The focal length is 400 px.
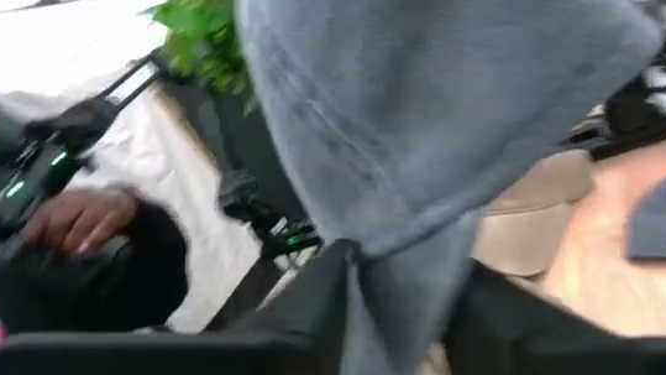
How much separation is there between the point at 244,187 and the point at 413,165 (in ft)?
2.250

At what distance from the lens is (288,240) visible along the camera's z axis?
79.2 centimetres

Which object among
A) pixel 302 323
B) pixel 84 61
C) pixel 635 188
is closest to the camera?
pixel 302 323

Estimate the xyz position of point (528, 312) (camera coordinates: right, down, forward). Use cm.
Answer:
(3.1, 2.0, 6.3)

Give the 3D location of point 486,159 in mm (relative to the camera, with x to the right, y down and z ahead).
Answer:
(33, -6, 84)

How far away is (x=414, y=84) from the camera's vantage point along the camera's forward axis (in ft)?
0.297

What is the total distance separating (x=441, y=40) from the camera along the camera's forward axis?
86mm

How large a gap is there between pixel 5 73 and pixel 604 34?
8.931ft

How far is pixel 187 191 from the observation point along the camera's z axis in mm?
2426

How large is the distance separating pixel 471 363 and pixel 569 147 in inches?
19.79

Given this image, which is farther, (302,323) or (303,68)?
(303,68)

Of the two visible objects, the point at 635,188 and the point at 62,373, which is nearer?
the point at 62,373

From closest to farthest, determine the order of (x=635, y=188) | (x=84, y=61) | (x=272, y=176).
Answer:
(x=635, y=188) → (x=272, y=176) → (x=84, y=61)

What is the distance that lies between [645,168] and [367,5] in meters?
0.448

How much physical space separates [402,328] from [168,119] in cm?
261.7

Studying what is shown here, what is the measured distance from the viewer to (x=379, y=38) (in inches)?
3.65

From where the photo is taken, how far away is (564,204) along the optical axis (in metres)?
0.415

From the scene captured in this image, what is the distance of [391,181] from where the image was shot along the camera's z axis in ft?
0.313

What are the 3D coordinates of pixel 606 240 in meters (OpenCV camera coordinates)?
(0.248, 0.048, 0.350)

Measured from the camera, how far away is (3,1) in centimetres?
217.5

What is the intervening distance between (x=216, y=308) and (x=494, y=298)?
2495 millimetres

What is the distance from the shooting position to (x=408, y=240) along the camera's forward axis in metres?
0.094

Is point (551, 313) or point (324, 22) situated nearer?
point (551, 313)
